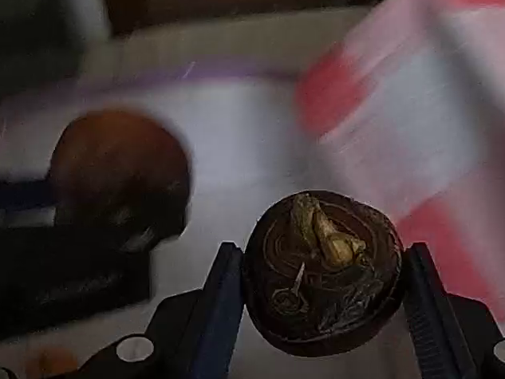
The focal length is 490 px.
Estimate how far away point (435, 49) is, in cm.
19.7
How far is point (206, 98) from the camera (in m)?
0.36
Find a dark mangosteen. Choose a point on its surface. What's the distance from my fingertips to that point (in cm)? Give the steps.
Where the fingertips would meet: at (327, 273), depth ~ 12.9 cm
Dark mangosteen: at (321, 282), depth ~ 10.5 cm
Ahead = object depth - fingertip depth = 10.5 - 12.9 = -2.4 cm
Right of the fingertips ~ -0.2 cm
Down from the fingertips ~ -0.5 cm
Distance = sqrt(ahead**2 + right**2 + down**2) = sqrt((-2.4)**2 + (-0.2)**2 + (-0.5)**2) = 2.5 cm
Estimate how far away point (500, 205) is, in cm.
15.8
